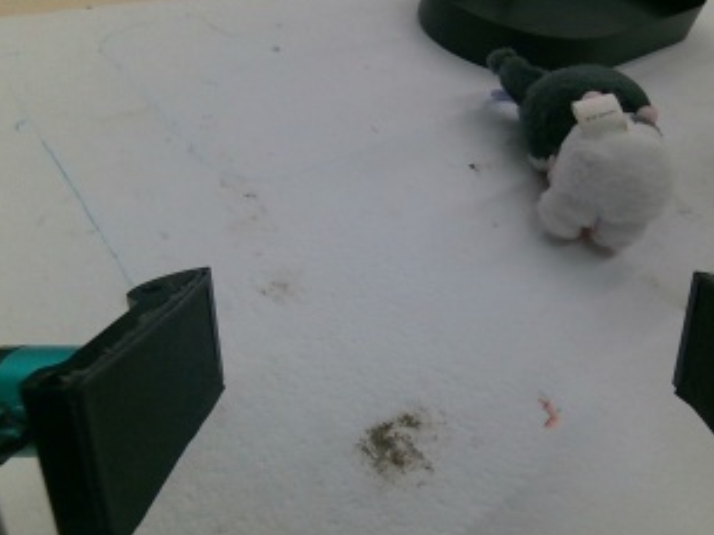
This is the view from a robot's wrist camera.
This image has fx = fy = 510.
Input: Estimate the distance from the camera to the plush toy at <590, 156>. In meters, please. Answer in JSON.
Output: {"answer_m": 0.197}
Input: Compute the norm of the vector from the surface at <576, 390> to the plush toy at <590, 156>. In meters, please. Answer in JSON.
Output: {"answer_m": 0.093}
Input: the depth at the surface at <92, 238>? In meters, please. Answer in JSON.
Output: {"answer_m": 0.202}
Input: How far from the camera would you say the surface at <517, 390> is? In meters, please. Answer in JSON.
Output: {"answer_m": 0.174}
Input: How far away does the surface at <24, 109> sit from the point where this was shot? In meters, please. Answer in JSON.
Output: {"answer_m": 0.254}
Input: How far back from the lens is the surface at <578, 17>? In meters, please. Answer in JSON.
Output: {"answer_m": 0.441}
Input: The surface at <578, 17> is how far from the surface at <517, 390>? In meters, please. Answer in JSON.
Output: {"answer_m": 0.406}
